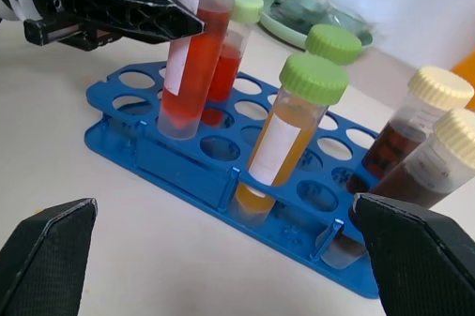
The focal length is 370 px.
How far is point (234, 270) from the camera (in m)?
0.237
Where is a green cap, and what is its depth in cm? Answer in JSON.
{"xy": [310, 76], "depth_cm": 18.1}
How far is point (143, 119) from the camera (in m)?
0.251
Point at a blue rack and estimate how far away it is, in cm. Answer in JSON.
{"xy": [201, 170], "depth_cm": 24.3}
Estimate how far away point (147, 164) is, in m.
0.262
